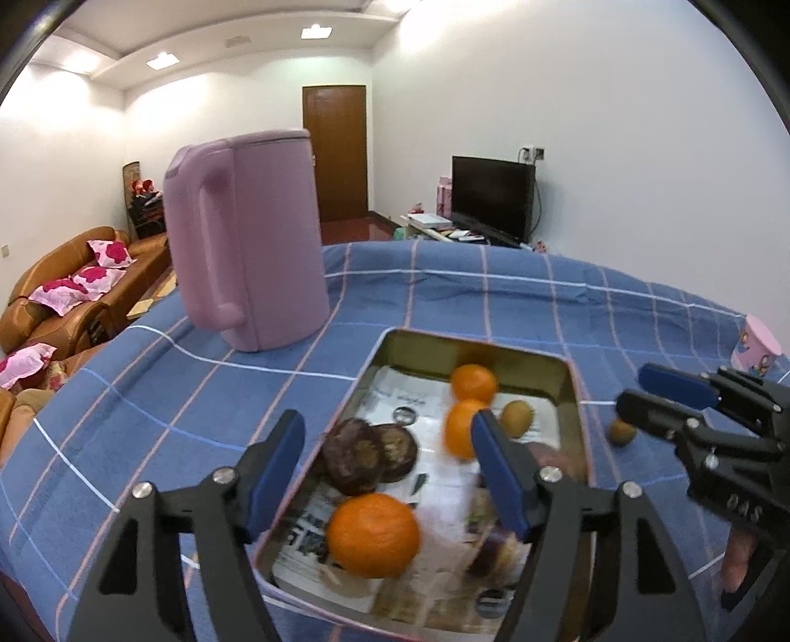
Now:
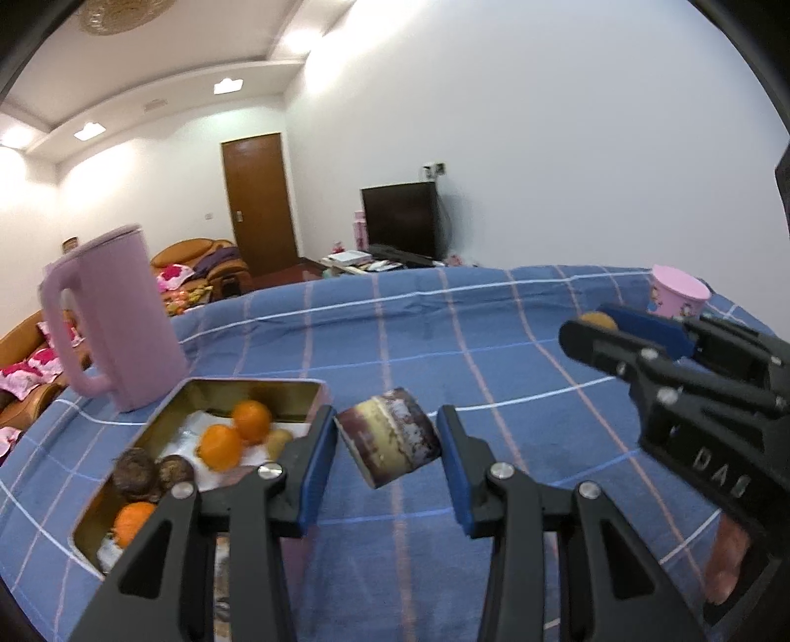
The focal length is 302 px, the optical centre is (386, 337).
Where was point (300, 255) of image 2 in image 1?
[370, 208]
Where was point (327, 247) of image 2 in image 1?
[403, 206]
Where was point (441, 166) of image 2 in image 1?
[540, 151]
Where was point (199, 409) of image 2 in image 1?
[387, 364]
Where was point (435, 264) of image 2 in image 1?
[521, 246]
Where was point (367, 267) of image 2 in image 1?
[448, 234]
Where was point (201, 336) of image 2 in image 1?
[349, 275]
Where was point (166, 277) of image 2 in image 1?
hidden
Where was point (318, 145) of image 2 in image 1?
[406, 104]
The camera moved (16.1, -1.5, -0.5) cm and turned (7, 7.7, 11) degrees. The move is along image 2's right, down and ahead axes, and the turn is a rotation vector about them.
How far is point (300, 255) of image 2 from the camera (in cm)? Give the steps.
Same point in image 1: (370, 208)
Lens distortion: too large to triangulate
Depth: about 435.9 cm
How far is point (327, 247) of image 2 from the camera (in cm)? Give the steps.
Same point in image 1: (403, 206)
Lens distortion: too large to triangulate
Depth: about 338.7 cm
